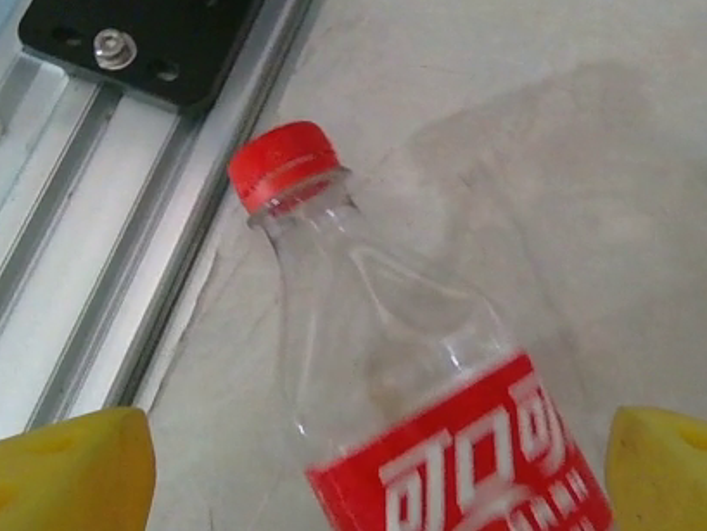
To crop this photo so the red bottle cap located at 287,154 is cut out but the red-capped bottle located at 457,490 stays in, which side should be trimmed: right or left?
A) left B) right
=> A)
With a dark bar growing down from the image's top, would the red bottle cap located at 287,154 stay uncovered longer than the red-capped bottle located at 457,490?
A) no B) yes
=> A)
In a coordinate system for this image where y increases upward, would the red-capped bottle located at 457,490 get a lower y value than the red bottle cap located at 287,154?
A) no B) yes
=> B)
